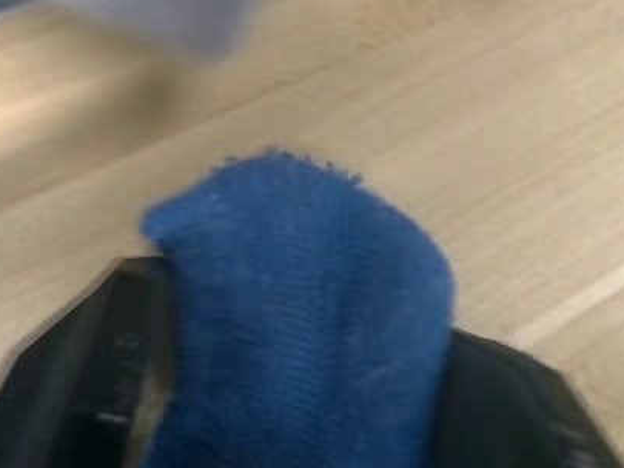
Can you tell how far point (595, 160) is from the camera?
around 5.8 inches
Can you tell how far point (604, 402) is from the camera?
around 5.3 inches
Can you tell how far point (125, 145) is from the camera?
around 4.5 inches
